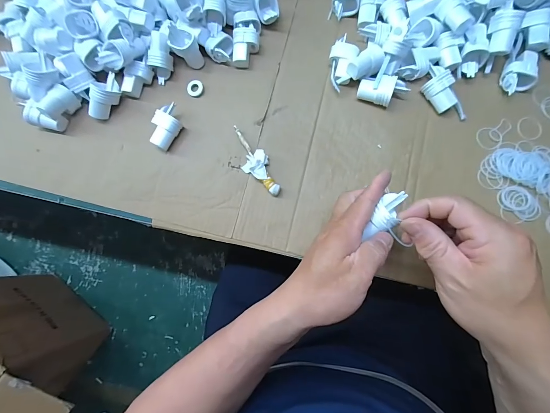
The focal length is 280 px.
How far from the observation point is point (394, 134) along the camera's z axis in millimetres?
373

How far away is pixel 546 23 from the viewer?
350mm

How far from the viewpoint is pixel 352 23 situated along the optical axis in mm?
394

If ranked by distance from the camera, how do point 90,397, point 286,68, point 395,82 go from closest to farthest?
point 395,82 → point 286,68 → point 90,397

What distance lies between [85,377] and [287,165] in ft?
3.865

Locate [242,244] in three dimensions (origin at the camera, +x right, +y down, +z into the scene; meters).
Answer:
(-0.042, 0.049, 0.361)

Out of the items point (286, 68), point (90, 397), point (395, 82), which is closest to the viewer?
point (395, 82)

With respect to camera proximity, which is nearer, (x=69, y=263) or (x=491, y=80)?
(x=491, y=80)

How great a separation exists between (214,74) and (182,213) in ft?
0.661

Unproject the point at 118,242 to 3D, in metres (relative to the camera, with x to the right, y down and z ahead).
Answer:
(-0.622, 0.142, 1.111)

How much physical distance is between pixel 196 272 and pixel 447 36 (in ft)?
3.311

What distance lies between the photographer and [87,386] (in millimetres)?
1021

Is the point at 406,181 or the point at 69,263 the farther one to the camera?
the point at 69,263

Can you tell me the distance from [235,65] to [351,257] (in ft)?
1.024

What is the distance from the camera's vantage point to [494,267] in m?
0.200

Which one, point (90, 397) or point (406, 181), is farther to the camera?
point (90, 397)

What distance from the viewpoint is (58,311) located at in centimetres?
98.2

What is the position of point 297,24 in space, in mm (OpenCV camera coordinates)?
(32, -265, 409)

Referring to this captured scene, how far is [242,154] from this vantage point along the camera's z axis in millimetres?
380

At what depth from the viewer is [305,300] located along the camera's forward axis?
0.796 feet

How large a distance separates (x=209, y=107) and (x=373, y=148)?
231 millimetres

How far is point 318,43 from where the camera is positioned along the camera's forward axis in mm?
401

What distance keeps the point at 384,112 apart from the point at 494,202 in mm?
177
